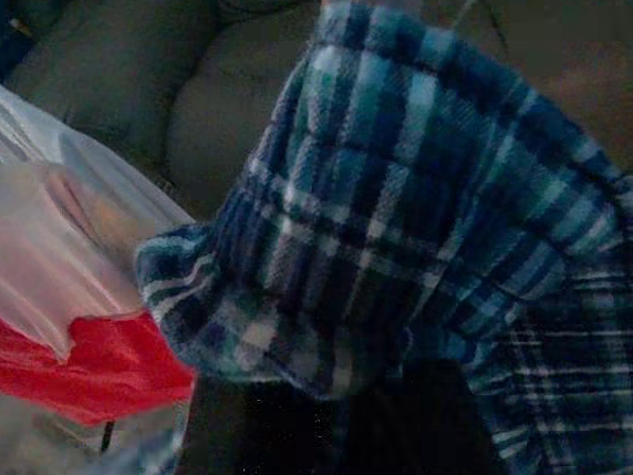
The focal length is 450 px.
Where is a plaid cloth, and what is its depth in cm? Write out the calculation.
Pixel: (391, 214)
Opposite edges: (384, 377), (508, 68)
Size in pixels = sqrt((508 - 384)^2 + (377 - 68)^2) = 333 px
Actual size ≈ 4.8 cm
Distance from the camera = focal length * actual size / size in pixels = 450 * 4.8 / 333 = 6.5 cm
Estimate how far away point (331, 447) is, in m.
0.068
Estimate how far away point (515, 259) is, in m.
0.073
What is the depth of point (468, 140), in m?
0.062
